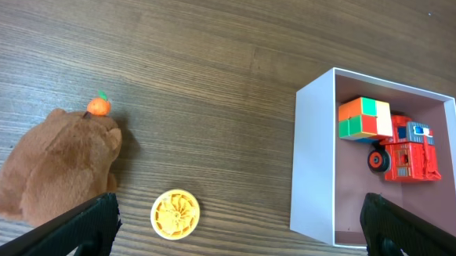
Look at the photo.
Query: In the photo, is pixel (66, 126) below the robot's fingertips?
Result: No.
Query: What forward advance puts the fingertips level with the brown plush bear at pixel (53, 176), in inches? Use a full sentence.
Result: Along where the gripper points, the separation between its tips and the brown plush bear at pixel (53, 176) is 3.4 in.
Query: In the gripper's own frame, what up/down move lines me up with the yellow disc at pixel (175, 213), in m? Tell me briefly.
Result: Shift 0.140 m down.
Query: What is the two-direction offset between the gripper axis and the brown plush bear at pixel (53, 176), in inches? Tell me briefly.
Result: You'd move 5.8 in left and 2.3 in down.
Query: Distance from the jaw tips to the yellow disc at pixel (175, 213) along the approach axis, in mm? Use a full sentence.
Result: The gripper's remaining advance to be level with the yellow disc at pixel (175, 213) is 126 mm.
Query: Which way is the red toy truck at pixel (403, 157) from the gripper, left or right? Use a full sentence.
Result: From the hand's current position, the red toy truck at pixel (403, 157) is to the right.
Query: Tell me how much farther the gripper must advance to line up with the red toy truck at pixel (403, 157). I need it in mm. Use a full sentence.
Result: The gripper's remaining advance to be level with the red toy truck at pixel (403, 157) is 207 mm.
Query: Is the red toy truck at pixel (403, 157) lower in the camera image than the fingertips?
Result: No.
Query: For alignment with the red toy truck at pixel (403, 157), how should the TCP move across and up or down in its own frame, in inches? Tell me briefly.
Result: You'd move 8.5 in right and 5.0 in down.
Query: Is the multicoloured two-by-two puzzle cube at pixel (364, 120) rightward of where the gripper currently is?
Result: yes
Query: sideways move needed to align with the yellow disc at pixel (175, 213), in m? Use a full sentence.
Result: The lateral offset of the yellow disc at pixel (175, 213) from the gripper fingertips is 0.070 m left.
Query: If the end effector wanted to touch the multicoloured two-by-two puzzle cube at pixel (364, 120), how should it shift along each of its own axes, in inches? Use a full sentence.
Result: Move the gripper 6.4 in right, 3.2 in down and 9.0 in forward.
